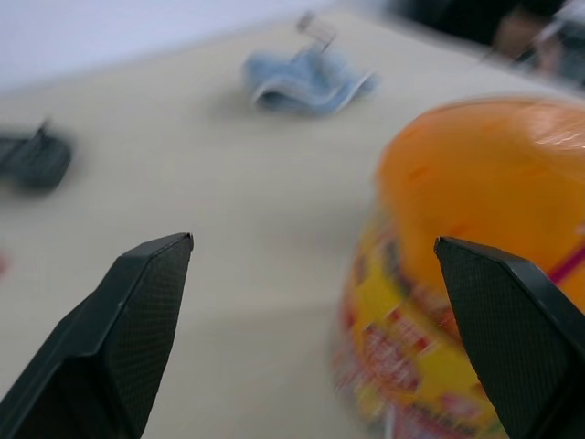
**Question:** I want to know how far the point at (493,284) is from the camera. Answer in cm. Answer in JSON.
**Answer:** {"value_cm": 7.6}

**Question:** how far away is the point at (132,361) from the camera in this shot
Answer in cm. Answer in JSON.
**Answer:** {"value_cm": 6.4}

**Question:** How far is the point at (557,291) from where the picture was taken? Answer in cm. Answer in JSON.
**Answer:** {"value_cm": 6.7}

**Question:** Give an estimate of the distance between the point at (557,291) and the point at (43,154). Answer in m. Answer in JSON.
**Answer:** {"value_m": 0.435}

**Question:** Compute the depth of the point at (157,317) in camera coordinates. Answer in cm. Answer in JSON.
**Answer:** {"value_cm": 7.5}

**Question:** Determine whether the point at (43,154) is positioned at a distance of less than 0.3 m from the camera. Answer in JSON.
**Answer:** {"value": false}

